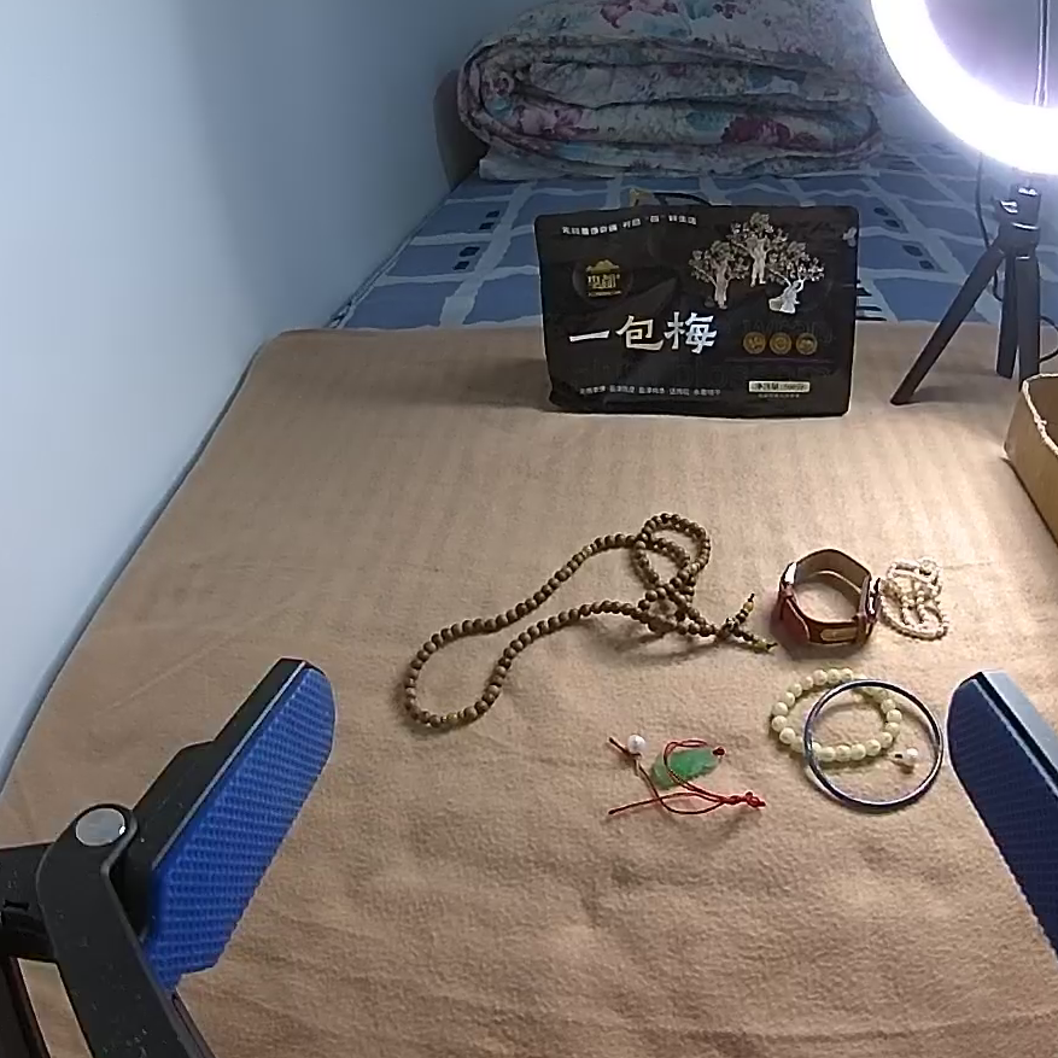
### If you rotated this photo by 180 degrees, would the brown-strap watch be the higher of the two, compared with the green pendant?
no

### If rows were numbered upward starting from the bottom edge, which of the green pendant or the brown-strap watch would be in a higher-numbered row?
the brown-strap watch

